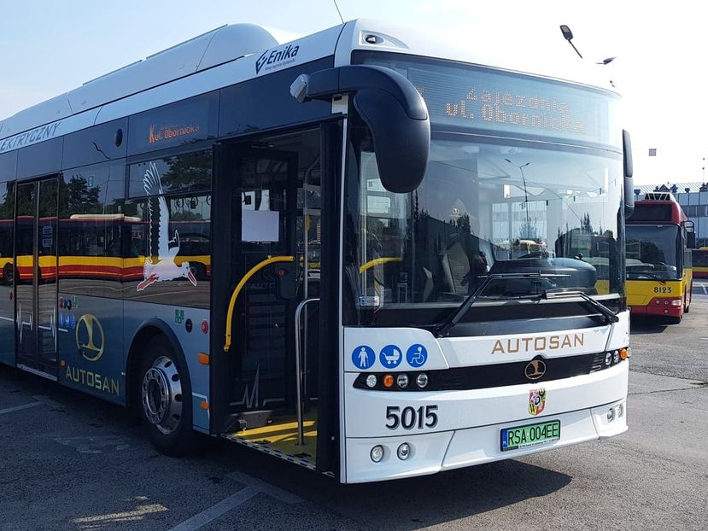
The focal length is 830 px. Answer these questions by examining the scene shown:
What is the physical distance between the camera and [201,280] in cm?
630

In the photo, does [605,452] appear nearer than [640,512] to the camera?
No

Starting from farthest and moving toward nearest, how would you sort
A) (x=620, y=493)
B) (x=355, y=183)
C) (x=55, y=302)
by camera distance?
1. (x=55, y=302)
2. (x=620, y=493)
3. (x=355, y=183)

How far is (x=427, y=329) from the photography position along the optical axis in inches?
195

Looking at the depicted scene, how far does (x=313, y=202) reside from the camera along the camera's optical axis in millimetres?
6275

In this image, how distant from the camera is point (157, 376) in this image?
689 centimetres

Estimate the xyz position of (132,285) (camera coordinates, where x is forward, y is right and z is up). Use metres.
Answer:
(7.23, -1.94, -0.18)

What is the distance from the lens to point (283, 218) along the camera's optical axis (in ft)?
20.9

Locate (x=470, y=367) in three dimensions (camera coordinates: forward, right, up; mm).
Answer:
(5095, 709, -623)

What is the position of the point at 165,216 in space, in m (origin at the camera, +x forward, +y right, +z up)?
(6.81, -1.56, 0.41)

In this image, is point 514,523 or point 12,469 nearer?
point 514,523

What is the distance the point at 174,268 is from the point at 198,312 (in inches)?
21.4

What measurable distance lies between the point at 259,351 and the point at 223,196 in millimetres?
1218

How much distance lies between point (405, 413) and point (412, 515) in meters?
0.87

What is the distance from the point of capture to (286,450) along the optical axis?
18.5 feet

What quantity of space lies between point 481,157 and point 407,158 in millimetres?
994

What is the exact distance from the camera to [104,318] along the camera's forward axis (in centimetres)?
766

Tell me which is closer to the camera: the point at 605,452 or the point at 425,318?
the point at 425,318

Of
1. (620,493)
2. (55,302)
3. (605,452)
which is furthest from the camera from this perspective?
(55,302)

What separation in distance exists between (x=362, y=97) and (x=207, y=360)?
2.53m

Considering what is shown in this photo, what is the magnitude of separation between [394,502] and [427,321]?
1.44m

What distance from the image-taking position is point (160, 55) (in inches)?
310

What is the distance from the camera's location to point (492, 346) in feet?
16.9
